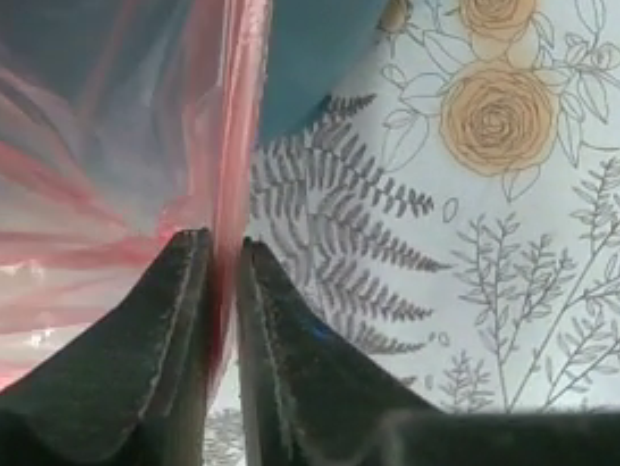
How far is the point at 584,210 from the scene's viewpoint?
30.6cm

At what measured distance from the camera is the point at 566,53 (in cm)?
30.3

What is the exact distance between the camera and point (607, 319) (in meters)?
0.31

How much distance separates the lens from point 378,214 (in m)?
0.33

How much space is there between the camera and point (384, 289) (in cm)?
33.6

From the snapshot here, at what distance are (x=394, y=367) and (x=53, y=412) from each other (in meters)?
0.27

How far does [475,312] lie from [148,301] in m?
0.23

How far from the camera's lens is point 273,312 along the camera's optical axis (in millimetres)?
107

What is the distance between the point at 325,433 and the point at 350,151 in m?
0.27

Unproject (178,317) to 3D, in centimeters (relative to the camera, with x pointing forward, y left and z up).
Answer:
(10.4, 1.5, -1.0)

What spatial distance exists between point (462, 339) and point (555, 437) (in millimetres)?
296

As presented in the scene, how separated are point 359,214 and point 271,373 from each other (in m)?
0.25

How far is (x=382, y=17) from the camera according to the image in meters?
0.32

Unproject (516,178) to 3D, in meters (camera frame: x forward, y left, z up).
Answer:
(0.314, -0.071, 0.019)

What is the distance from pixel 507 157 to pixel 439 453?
0.29 meters

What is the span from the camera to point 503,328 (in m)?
0.32

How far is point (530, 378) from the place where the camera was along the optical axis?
318 millimetres

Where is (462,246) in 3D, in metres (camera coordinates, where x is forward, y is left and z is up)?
(0.323, -0.053, -0.004)
